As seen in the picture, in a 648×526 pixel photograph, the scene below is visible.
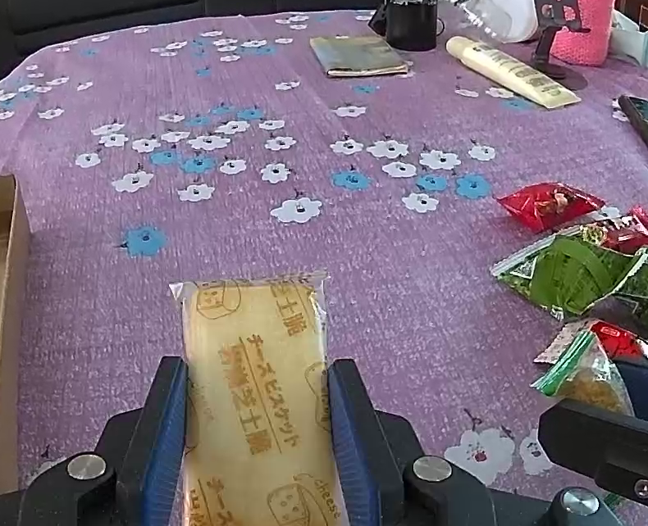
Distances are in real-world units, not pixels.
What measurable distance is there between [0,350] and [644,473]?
20.0 centimetres

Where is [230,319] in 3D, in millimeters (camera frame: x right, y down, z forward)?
(-23, 14, 125)

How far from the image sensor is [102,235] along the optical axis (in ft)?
0.866

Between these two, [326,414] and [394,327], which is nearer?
[326,414]

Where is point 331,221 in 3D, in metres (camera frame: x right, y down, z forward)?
(0.004, -0.022, 0.270)

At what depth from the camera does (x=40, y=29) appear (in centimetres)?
123.5

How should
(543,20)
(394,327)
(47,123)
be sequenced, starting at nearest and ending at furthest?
(394,327), (47,123), (543,20)

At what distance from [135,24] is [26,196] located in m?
1.226

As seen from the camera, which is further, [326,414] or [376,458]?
[326,414]

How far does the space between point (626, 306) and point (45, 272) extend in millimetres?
289

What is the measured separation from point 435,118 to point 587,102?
0.165 meters

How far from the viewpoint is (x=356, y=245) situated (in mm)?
255

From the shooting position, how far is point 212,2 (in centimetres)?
127.3

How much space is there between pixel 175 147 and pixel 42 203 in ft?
0.332

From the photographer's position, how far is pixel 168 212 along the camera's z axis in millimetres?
279

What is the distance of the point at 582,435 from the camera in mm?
112

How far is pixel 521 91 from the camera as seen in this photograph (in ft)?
1.327

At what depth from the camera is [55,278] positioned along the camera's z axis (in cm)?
23.7

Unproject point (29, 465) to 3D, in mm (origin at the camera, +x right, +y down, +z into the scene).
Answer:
(-108, 79, 155)

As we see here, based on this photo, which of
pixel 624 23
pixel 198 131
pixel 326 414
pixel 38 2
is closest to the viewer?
pixel 326 414

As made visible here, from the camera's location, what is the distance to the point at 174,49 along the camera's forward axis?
20.68 inches

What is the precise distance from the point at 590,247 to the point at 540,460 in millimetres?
96

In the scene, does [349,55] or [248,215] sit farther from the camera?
[349,55]
